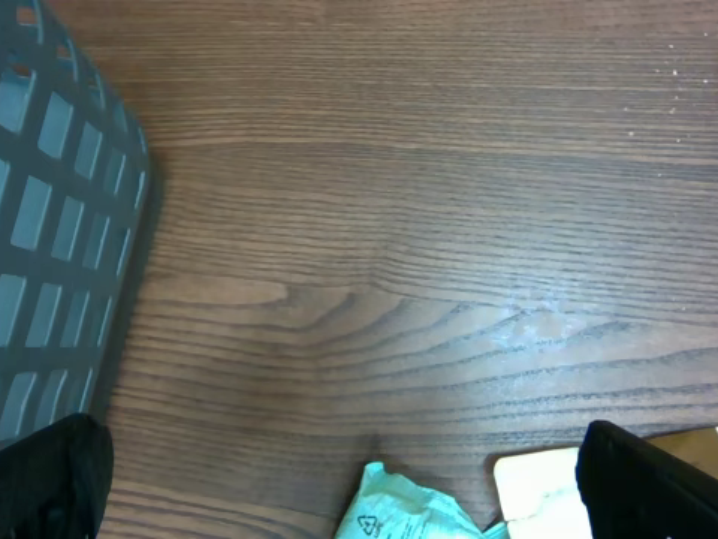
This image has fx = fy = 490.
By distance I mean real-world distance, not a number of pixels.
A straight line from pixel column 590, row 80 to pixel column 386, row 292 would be 6.8 inches long.
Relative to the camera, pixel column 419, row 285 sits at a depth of 10.9 inches.
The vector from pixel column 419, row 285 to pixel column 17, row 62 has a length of 8.1 inches.
